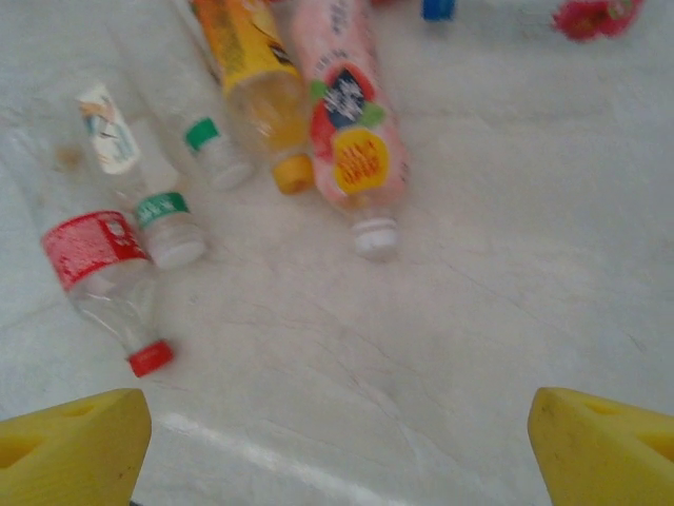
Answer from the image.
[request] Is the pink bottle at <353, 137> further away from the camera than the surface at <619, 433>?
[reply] yes
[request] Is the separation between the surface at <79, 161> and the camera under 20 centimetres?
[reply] no
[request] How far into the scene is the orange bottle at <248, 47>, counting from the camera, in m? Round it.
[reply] 0.30 metres
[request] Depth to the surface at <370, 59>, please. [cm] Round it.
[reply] 30 centimetres
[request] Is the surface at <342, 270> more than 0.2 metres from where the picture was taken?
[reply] yes
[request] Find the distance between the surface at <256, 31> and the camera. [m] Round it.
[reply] 0.31 metres
